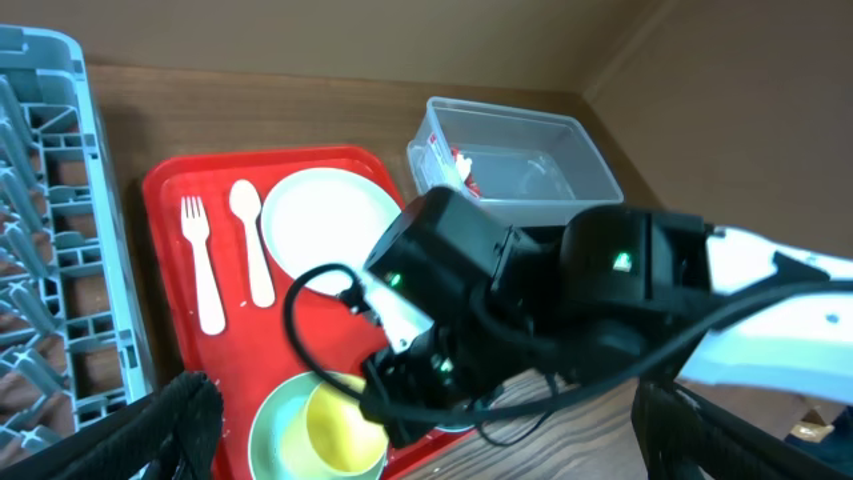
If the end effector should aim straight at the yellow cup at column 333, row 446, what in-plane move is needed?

7.8 cm to the left and 24.0 cm down in the gripper's own frame.

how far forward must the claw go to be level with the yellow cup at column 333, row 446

17.7 cm more.

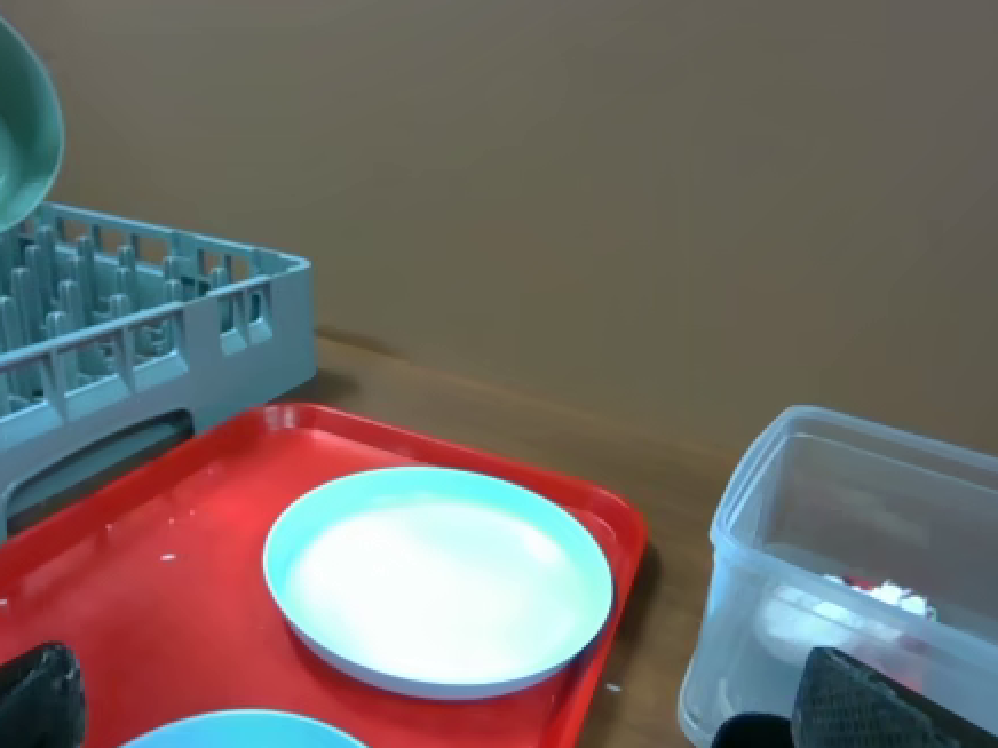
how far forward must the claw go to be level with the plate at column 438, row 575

26.5 cm more.

